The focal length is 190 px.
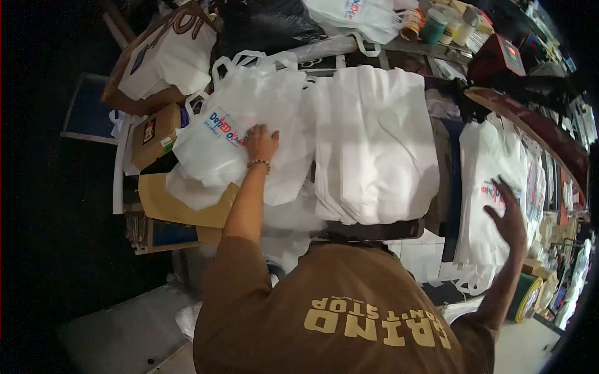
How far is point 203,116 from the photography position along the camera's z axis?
0.645m

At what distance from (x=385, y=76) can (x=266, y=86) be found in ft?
1.295

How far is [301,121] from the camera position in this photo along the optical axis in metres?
0.595

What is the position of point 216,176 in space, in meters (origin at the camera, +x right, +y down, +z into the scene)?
(-0.267, -0.033, 0.503)

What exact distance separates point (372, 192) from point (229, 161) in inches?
16.30

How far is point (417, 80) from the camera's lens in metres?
0.451

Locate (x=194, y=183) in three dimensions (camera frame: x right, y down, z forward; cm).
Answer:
(-35.1, -1.2, 50.8)

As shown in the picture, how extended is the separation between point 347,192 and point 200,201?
16.90 inches

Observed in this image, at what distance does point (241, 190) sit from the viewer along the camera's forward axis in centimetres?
44.0

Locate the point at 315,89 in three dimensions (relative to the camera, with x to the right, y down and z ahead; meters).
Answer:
(0.018, -0.307, 0.546)

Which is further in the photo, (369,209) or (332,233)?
(332,233)

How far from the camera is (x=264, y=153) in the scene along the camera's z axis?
550 millimetres

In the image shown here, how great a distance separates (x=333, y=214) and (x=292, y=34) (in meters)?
0.641

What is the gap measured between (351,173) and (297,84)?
36.0 cm

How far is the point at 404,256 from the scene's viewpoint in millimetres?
1237

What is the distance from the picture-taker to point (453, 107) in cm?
48.0

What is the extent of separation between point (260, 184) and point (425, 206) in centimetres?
45.2

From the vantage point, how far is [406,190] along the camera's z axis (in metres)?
0.463

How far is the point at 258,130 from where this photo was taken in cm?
55.9
